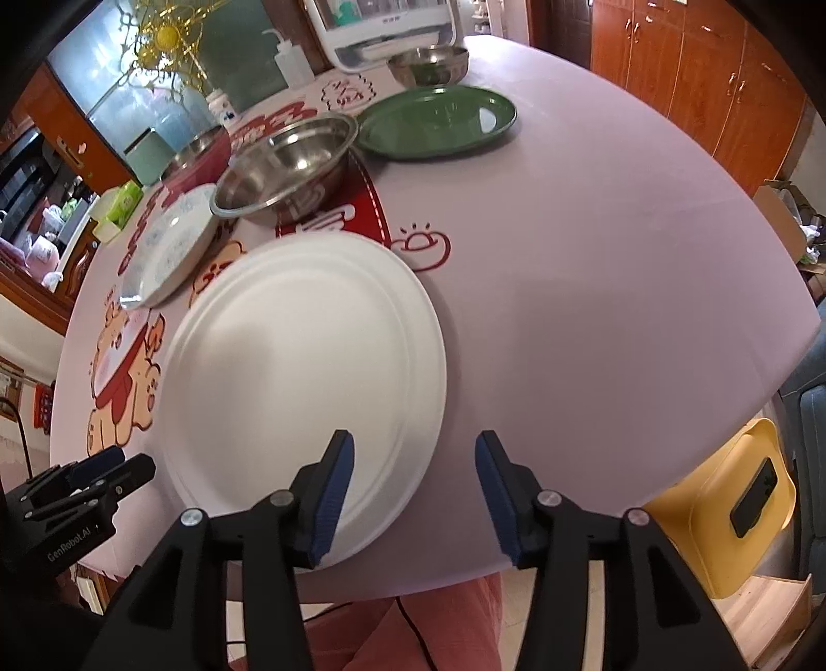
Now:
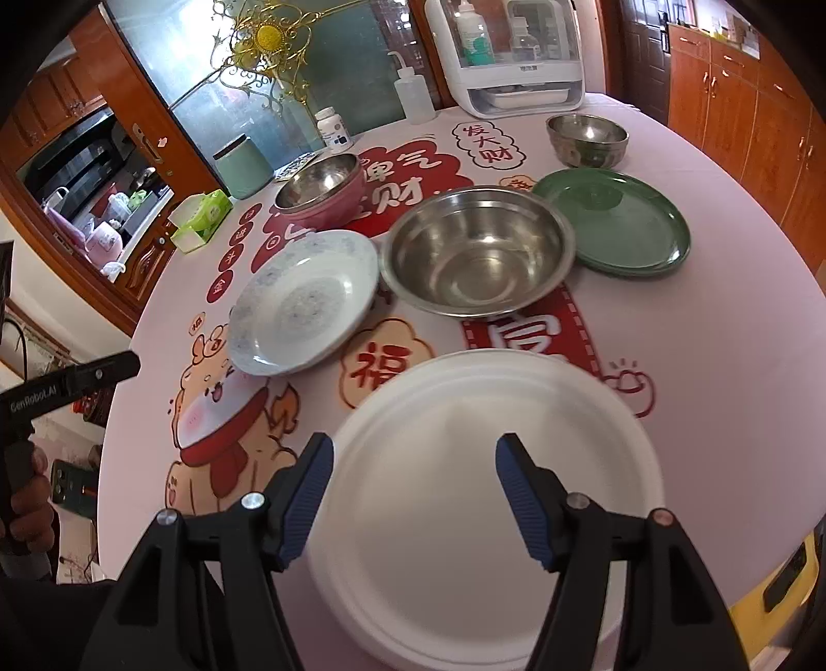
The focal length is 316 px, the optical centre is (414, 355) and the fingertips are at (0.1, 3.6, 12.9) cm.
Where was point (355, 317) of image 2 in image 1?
[195, 243]
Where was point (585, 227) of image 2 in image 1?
[400, 131]
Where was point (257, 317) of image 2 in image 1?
[145, 271]
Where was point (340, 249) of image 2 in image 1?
[203, 201]
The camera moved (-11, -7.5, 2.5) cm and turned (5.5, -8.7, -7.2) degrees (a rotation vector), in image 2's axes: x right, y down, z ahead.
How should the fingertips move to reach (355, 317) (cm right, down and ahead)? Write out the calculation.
Same point in image 1: (195, 243)
Lens distortion: too large to triangulate
Depth ≈ 24.7 cm
Right of the camera ≈ -4.7 cm
Down from the camera ≈ -3.1 cm
Offset = (right, down, depth) − fingertips = (-4.7, -3.1, 24.7) − (0.1, 3.6, 12.9) = (-4.8, -6.7, 11.8) cm
Between the fingers? no
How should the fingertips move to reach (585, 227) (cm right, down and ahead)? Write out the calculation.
Same point in image 1: (400, 131)
Lens distortion: too large to triangulate
Depth ≈ 25.9 cm
Right of the camera ≈ 16.8 cm
Down from the camera ≈ -12.6 cm
Offset = (right, down, depth) − fingertips = (16.8, -12.6, 25.9) − (0.1, 3.6, 12.9) = (16.7, -16.2, 13.0) cm
Between the fingers? no
